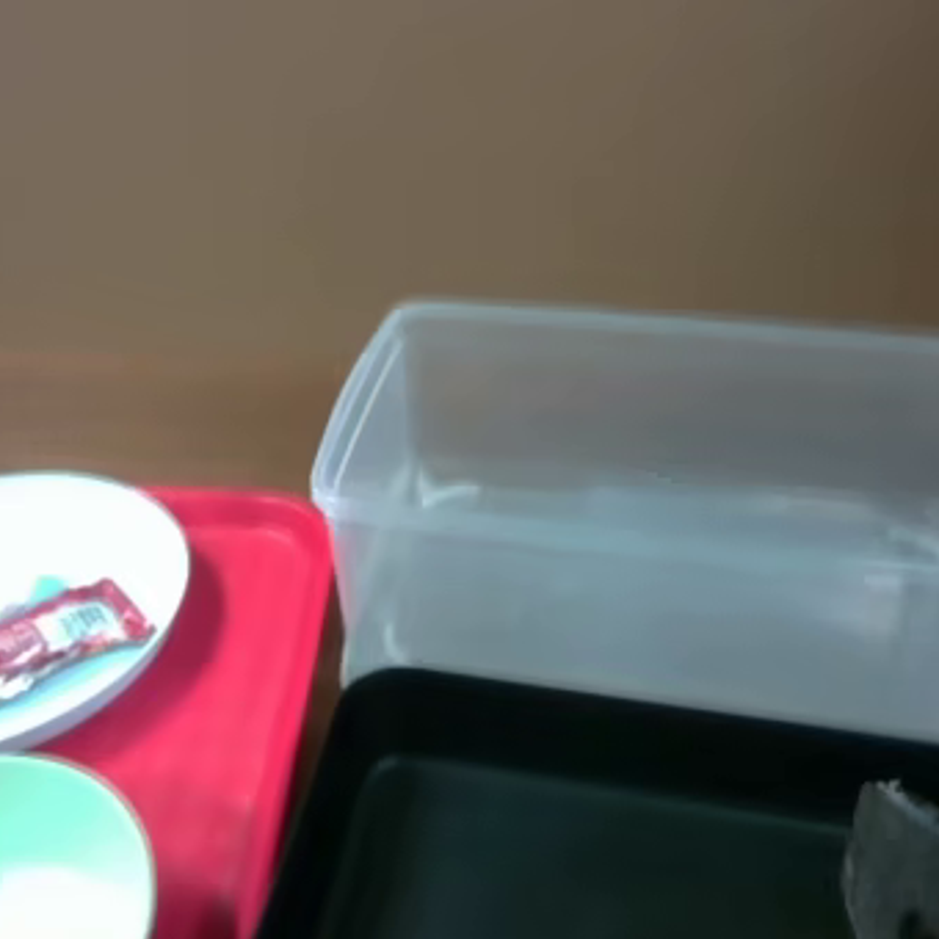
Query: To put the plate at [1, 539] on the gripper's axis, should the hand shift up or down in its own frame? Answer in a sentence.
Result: For pointing at the plate at [1, 539], the required vertical shift in the gripper's frame is down.
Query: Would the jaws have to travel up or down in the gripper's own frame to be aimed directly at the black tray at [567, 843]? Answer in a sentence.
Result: In the tool frame, pointing straight at the black tray at [567, 843] requires the gripper to move down.
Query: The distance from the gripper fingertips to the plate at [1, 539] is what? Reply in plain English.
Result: Straight-line range from the fingertips to the plate at [1, 539]: 406 mm.
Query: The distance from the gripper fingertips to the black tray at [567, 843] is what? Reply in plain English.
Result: Straight-line range from the fingertips to the black tray: 241 mm.
